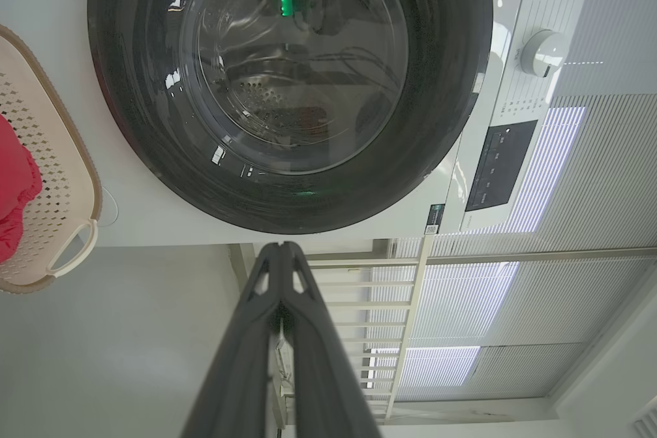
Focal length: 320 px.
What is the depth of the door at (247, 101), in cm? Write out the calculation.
Physical size ≈ 48.7 cm
Edges: (106, 101), (474, 101)
Apparent size = 474 - 106 = 368 px
Distance = focal length * physical size / apparent size = 320 * 48.7 / 368 = 42.3 cm
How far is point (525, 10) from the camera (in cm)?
38.9
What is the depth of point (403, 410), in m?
2.794
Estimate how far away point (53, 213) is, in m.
0.507
